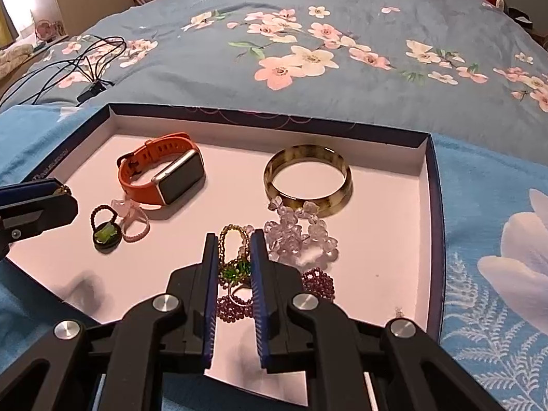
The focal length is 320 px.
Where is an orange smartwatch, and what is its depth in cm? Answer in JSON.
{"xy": [185, 171], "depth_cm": 22.7}
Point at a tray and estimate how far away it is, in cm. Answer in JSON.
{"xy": [387, 272], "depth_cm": 15.9}
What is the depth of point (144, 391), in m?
0.049
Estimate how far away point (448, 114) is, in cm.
37.6
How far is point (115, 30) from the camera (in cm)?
106.0
